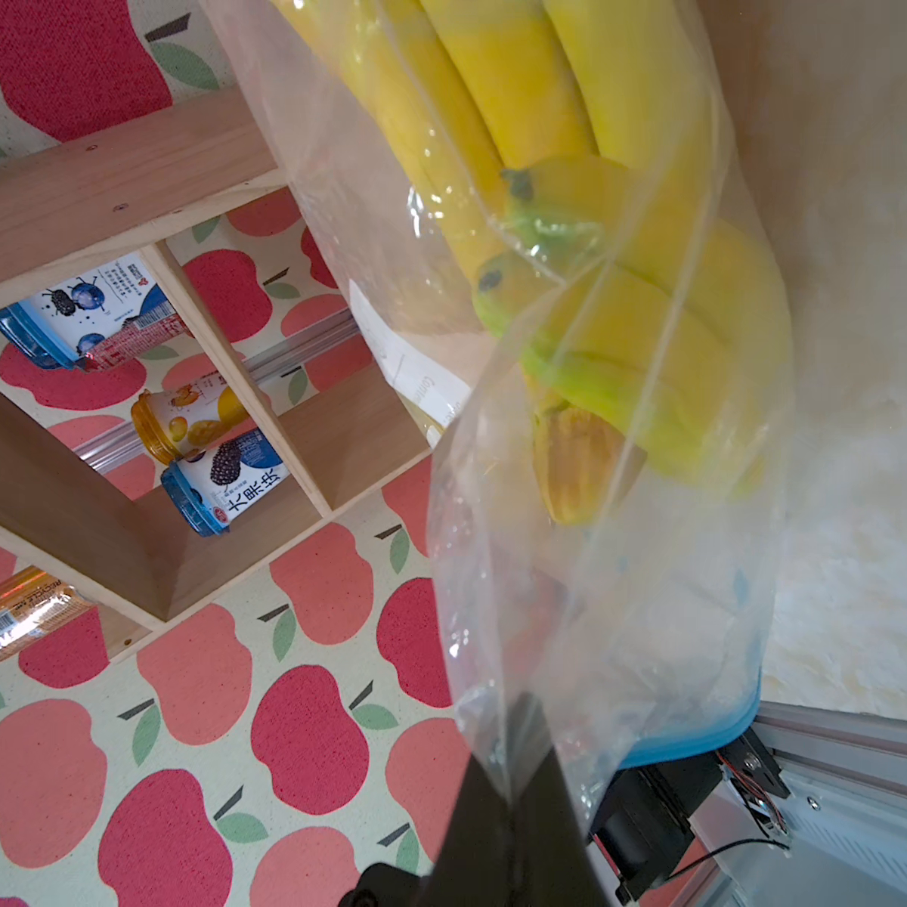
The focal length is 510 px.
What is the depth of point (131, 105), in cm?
51.0
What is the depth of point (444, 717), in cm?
77.2
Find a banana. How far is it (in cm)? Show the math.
Pixel: (505, 67)
Edge pixels: (470, 92), (562, 52)
Size in pixels = sqrt((562 - 470)**2 + (92 - 52)**2) = 100 px
Physical size ~ 2.2 cm
Distance = focal length * physical size / size in pixels = 510 * 2.2 / 100 = 11.2 cm
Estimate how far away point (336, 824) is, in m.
0.707
